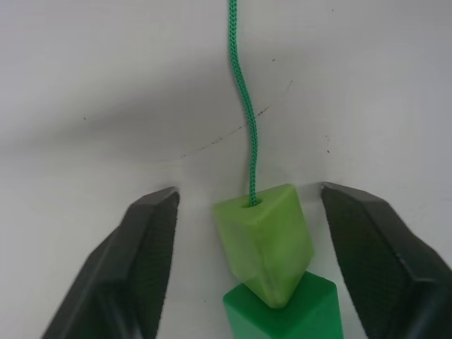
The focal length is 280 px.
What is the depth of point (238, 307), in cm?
8.9
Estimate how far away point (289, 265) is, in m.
0.09
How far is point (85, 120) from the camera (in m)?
0.10
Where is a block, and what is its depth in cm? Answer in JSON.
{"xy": [265, 238], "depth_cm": 7.9}
